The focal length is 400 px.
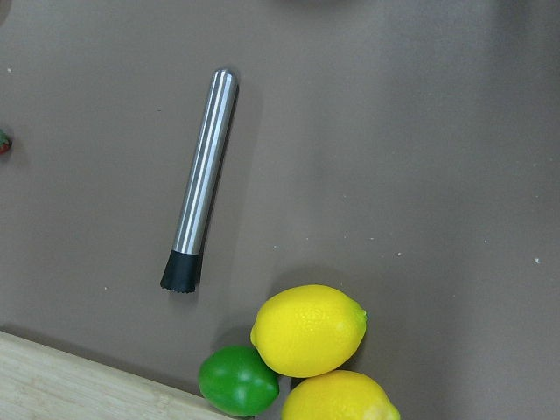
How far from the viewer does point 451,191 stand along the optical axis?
0.319 meters

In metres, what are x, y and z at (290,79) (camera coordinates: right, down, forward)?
(0.008, -0.117, 0.366)

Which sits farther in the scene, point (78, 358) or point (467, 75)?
point (78, 358)

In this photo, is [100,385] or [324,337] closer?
[324,337]

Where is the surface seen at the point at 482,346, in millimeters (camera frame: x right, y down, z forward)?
(153, 105, 306)

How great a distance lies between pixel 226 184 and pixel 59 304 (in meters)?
0.234

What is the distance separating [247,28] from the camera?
1.252ft

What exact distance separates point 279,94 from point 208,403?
11.31 inches

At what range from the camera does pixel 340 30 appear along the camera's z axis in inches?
13.90

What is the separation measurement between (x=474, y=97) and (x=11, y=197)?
1.615ft

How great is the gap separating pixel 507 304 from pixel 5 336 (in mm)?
500

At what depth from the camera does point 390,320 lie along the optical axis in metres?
0.328

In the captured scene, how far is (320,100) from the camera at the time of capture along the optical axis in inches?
14.00

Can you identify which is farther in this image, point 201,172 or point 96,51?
point 96,51

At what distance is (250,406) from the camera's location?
318mm

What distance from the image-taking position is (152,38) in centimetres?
41.5

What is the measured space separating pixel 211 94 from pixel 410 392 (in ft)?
0.995

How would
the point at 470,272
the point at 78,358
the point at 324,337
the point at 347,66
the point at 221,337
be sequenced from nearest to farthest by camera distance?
the point at 324,337 → the point at 470,272 → the point at 347,66 → the point at 221,337 → the point at 78,358

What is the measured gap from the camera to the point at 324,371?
299mm

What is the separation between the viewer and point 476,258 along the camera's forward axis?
1.019ft

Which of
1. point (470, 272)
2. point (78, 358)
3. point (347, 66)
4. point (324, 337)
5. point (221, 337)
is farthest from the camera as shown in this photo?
point (78, 358)

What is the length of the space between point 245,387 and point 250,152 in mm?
200

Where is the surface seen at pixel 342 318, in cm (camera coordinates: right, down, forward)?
(4.5, 8.0, 29.4)
